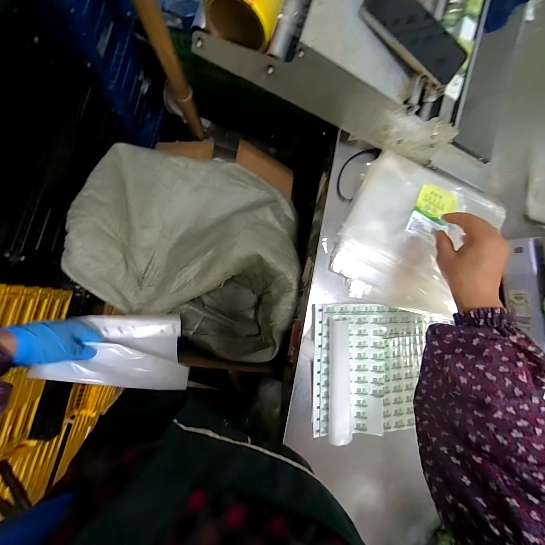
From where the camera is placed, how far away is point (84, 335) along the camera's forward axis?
1.206 feet

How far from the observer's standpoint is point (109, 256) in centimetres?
47.2

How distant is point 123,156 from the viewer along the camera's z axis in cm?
56.5

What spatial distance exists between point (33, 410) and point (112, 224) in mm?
558

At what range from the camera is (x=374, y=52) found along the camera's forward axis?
348 millimetres

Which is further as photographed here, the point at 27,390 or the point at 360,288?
the point at 27,390

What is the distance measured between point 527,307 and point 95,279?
2.628 feet

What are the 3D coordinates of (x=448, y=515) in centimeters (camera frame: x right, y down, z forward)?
(18.2, 25.1, 25.4)

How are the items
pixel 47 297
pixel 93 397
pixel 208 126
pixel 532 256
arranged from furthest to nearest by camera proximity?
pixel 93 397
pixel 208 126
pixel 47 297
pixel 532 256

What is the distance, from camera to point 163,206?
0.579 m

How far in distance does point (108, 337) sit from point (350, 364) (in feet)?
1.361

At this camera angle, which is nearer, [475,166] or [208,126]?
[475,166]

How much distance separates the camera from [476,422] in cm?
27.7

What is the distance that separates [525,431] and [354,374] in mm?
222

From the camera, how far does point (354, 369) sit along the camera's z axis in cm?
43.9

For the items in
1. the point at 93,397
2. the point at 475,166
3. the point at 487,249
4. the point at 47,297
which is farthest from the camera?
the point at 93,397

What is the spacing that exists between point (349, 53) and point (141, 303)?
55.8cm

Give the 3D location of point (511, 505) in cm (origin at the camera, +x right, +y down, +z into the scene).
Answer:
(21.5, 21.0, 22.2)

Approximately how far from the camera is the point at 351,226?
1.439 feet

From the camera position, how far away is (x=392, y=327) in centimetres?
47.3

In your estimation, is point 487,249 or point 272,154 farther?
point 272,154

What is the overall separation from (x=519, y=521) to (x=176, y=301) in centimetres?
50.1

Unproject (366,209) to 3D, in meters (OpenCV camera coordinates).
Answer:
(0.172, -0.115, 0.448)
